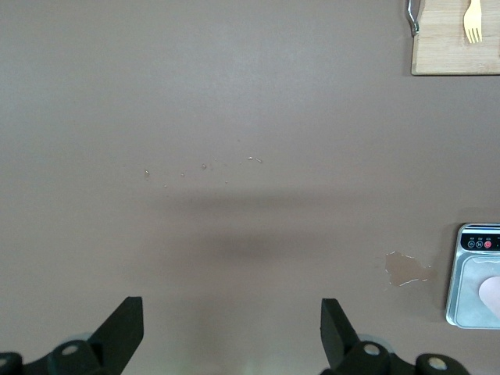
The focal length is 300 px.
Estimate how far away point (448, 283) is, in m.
0.58
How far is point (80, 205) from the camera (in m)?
0.56
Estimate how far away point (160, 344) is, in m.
0.62
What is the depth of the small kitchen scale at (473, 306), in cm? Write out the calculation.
Actual size ≈ 19.9 cm
Edges: (473, 223), (473, 328)
Apparent size = 328 - 223 = 105 px
Depth = focal length × actual size / apparent size = 300 × 19.9 / 105 = 56.9 cm
